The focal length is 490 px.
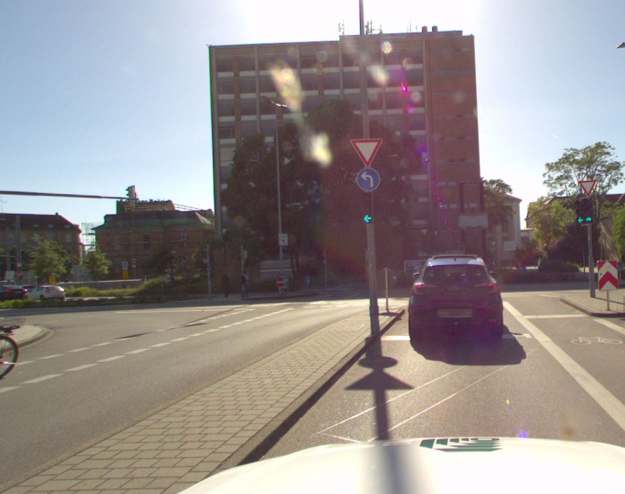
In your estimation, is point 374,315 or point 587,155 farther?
point 587,155

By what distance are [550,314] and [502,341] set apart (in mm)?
4196

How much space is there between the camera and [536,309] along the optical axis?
1248cm

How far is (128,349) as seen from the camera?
36.5 feet

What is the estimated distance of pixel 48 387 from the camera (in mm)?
8025

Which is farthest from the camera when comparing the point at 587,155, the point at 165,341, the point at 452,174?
the point at 452,174

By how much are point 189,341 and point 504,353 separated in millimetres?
6935

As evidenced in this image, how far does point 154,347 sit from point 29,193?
17.0 meters

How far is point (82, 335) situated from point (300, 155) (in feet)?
131

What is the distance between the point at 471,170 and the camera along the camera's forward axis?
74796 mm

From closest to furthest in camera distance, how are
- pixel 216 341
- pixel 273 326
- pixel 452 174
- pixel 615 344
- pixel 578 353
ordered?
pixel 578 353
pixel 615 344
pixel 216 341
pixel 273 326
pixel 452 174

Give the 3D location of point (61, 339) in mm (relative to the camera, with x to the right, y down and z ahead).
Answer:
(-6172, 2381, 15091)

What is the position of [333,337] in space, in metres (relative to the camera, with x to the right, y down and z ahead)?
(0.44, 1.63, 9.10)

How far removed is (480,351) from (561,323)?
3.72m

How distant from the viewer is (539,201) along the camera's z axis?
7075 cm

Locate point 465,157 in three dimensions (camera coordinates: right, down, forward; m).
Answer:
(24.41, -14.28, 75.10)

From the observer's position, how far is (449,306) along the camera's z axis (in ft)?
27.1

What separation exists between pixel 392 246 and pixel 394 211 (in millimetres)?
4139

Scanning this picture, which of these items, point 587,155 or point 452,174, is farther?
point 452,174

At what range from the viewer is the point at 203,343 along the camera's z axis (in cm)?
1082

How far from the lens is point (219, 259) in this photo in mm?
72227

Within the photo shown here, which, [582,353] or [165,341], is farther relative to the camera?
[165,341]

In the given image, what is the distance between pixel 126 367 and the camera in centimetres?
871
